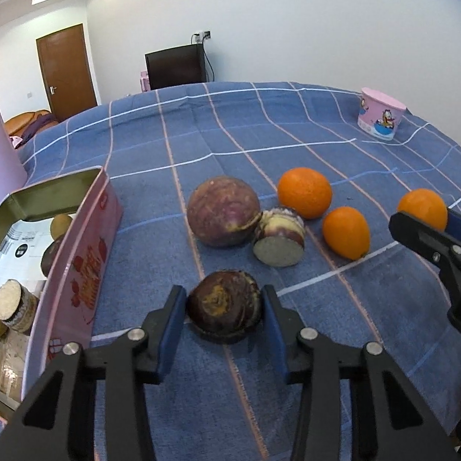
**Question:** Horizontal position check: is the large purple fruit near (223, 211) right or left of the small oval orange near (347, 232) in the image? Return JSON.
**Answer:** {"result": "left"}

**Question:** Is the measured width of the dark purple-brown fruit near (224, 304) above 8.7 centimeters? Return JSON.
**Answer:** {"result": false}

**Question:** I need the large purple fruit near (223, 211) at the open pink tin near (78, 274). Do I move it left or right in the picture? Return JSON.
**Answer:** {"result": "left"}

**Question:** Relative to the small oval orange near (347, 232), is the dark purple-brown fruit near (224, 304) on the left or the right in the image? Return JSON.
**Answer:** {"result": "left"}

**Question:** In the frame, which way do you look from the small oval orange near (347, 232) to find the dark purple-brown fruit near (224, 304): down or up? Return JSON.
**Answer:** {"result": "down"}

**Question:** On the screen, to get to the large purple fruit near (223, 211), which vertical direction does the dark purple-brown fruit near (224, 304) need to take? Return JSON.
**Answer:** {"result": "up"}

